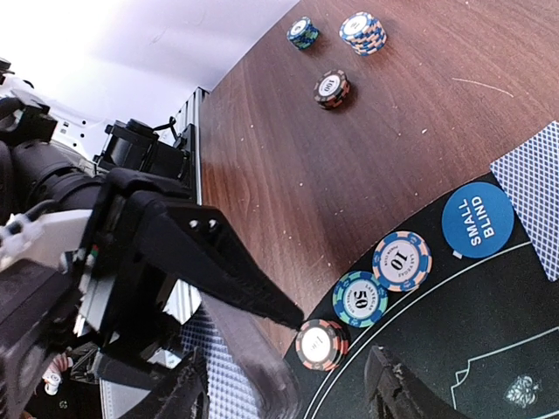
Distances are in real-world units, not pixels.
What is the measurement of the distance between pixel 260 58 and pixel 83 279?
1.393ft

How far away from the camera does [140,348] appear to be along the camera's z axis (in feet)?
0.413

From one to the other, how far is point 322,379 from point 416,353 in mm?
78

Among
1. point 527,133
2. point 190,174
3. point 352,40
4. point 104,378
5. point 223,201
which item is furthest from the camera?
point 190,174

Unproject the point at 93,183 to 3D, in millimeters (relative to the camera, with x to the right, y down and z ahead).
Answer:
(-105, -13, 141)

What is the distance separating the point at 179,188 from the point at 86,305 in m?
0.077

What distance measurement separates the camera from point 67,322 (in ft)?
0.233

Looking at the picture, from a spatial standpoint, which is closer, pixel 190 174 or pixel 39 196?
pixel 39 196

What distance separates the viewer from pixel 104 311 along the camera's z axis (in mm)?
109

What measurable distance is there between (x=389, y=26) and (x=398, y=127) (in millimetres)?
133

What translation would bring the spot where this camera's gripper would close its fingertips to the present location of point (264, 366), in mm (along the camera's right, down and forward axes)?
(-8, -4, -7)

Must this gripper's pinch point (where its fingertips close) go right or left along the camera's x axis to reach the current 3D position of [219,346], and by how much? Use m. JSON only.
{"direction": "left", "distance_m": 0.030}

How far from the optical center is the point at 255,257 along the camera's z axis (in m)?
0.300

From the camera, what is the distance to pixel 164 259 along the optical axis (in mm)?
107

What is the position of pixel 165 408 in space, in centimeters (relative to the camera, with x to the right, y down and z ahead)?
(-3.0, 5.0, 5.8)

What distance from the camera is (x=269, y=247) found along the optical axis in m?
0.290

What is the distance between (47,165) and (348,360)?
23.9cm

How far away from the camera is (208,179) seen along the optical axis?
0.423 m

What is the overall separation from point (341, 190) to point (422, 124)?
0.088 m

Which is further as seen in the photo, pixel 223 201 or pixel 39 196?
pixel 223 201

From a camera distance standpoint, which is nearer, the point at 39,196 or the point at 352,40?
the point at 39,196

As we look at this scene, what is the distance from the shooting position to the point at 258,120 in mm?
378

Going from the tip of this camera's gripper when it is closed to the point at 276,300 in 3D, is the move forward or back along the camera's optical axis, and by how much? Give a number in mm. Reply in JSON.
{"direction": "forward", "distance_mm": 34}

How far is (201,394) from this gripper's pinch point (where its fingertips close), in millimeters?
32

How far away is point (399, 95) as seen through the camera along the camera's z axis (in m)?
0.233

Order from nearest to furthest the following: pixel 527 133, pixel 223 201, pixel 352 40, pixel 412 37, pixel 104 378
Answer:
pixel 104 378
pixel 527 133
pixel 412 37
pixel 352 40
pixel 223 201

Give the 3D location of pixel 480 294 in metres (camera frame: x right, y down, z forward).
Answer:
(0.118, 0.053, 0.146)
